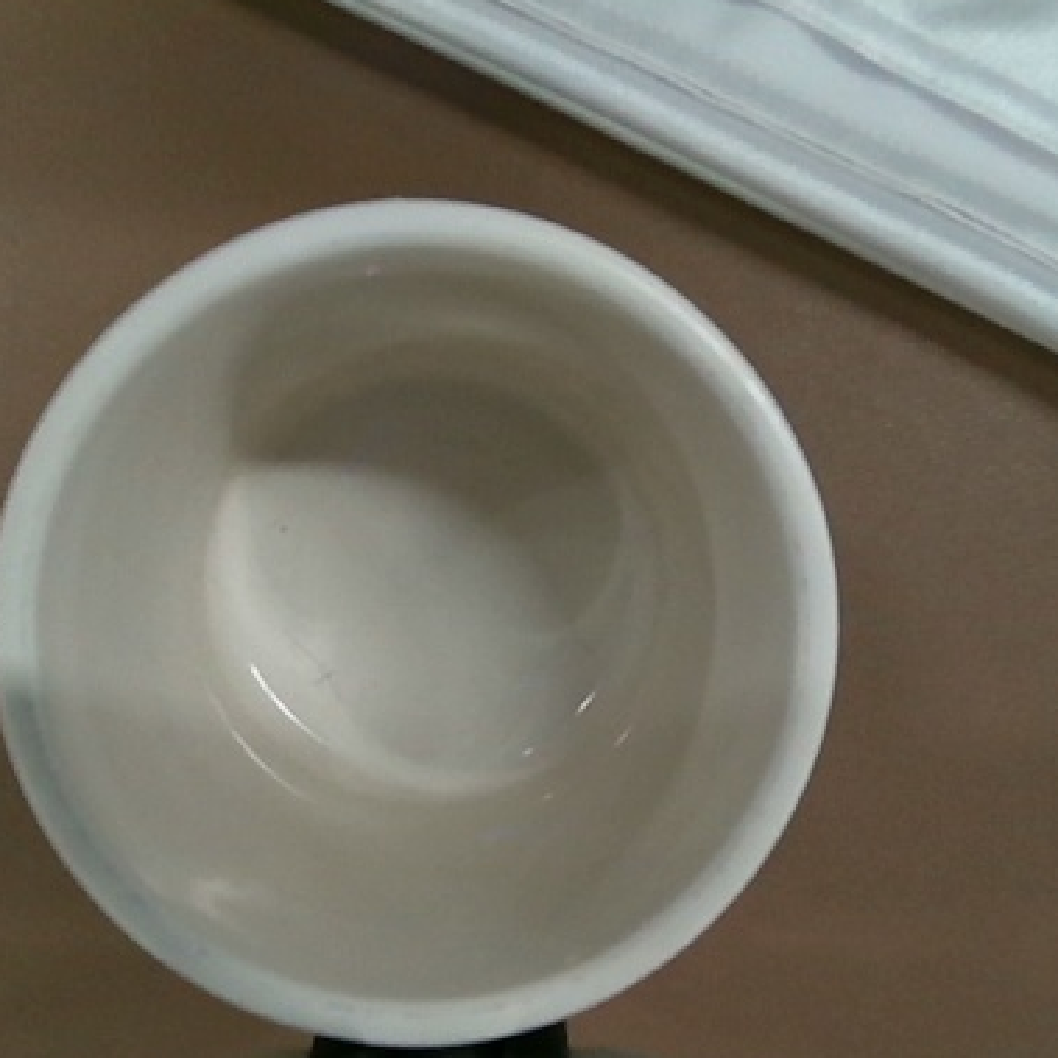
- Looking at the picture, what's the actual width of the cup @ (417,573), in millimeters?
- Approx. 102 mm.
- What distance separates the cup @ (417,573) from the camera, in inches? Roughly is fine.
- Approx. 8 in.
